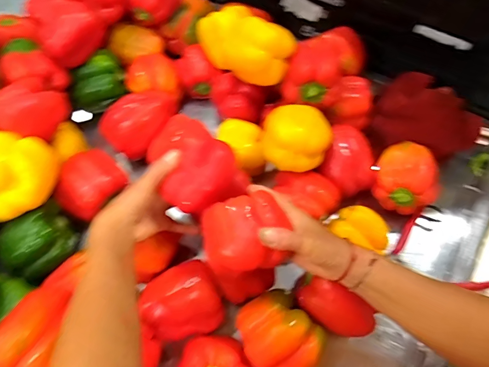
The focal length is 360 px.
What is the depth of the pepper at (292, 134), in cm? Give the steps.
Edge pixels: (260, 138), (332, 138)
True span ≈ 9.7 cm
Span in the image = 332 - 260 = 72 px
Distance = focal length × true span / span in the image = 360 × 9.7 / 72 = 48.5 cm
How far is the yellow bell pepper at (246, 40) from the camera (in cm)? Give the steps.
Edge pixels: (198, 21), (287, 67)
True span ≈ 14.8 cm
Span in the image = √((287 - 198)² + (67 - 21)²) = 100 px
Distance = focal length × true span / span in the image = 360 × 14.8 / 100 = 53.3 cm
